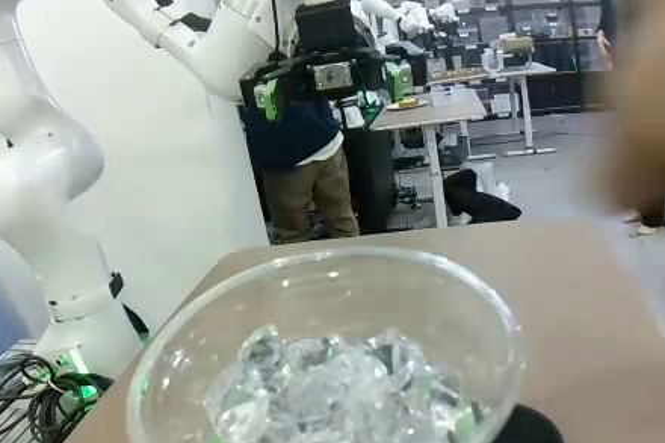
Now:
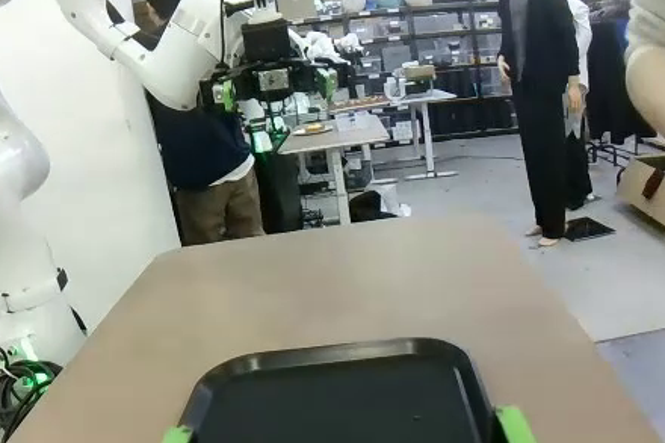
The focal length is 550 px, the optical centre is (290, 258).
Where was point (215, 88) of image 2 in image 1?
[257, 89]
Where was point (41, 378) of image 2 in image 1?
[88, 394]
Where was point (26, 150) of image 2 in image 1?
[73, 147]
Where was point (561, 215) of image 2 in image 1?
[661, 202]
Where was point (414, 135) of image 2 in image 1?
[513, 108]
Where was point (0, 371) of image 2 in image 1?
[46, 383]
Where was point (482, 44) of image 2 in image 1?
[580, 16]
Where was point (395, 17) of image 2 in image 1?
out of view
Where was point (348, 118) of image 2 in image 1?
[444, 92]
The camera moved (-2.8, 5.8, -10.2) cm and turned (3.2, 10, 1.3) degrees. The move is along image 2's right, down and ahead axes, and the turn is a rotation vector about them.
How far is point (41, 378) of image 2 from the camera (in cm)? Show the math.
In image 1: (88, 394)
Lens distortion: too large to triangulate
Estimated depth: about 77.0 cm
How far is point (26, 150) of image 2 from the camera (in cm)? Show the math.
In image 1: (73, 147)
Lens distortion: too large to triangulate
Estimated depth: about 79.1 cm
